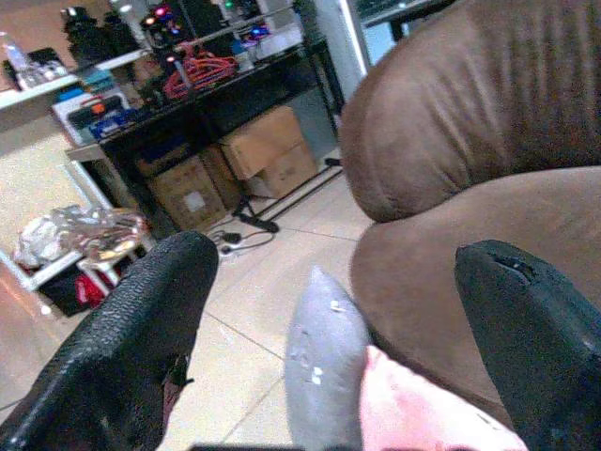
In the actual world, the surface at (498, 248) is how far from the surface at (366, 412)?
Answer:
19.9 in
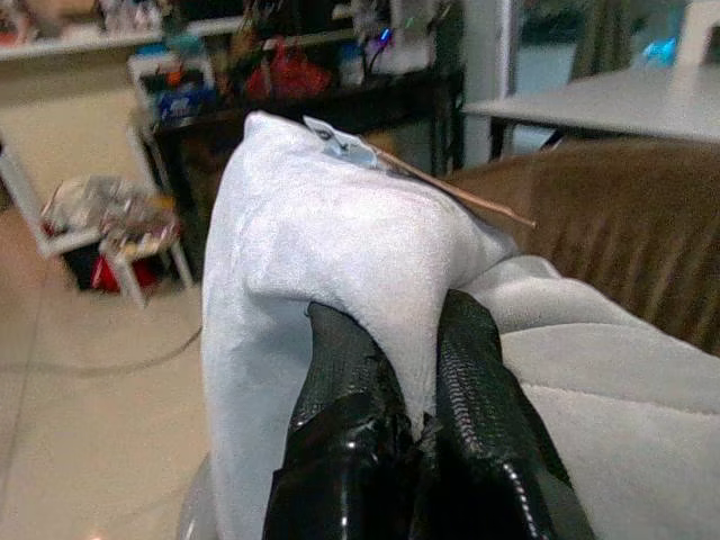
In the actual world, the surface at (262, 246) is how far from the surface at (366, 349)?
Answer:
1.8 in
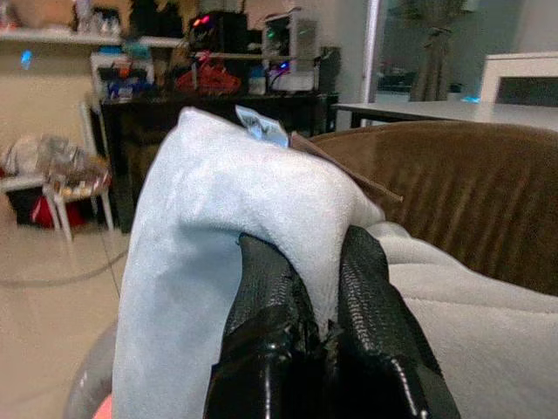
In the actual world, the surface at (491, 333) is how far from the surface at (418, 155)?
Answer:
26.4 in
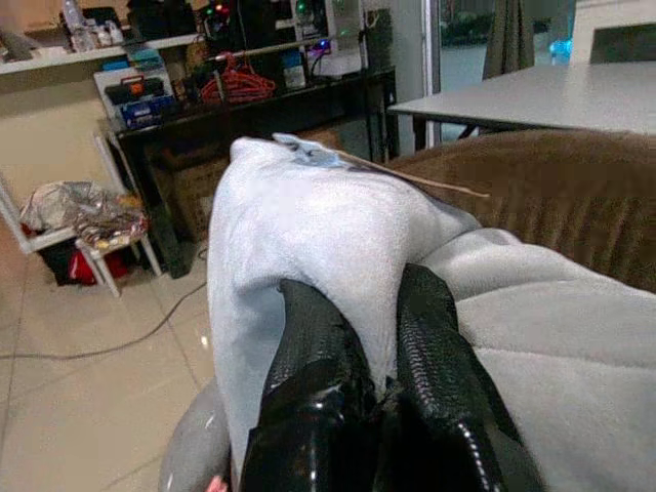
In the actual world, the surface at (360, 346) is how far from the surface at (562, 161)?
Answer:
27.9 in
